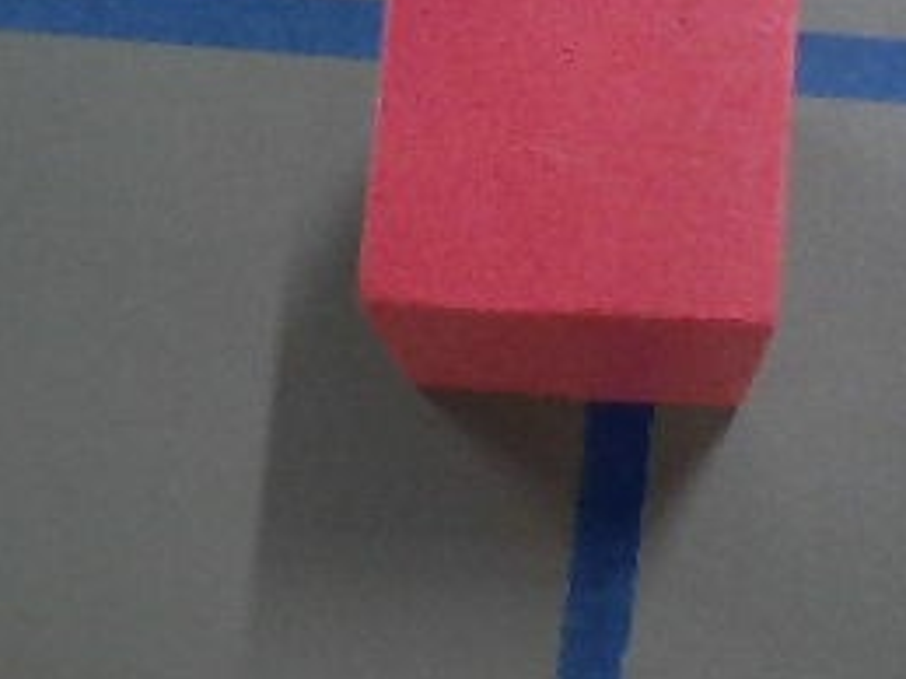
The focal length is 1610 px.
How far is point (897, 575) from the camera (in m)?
0.23
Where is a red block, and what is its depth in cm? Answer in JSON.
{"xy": [585, 71], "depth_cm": 19.6}
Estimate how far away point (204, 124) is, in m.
0.25
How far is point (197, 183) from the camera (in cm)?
24.9
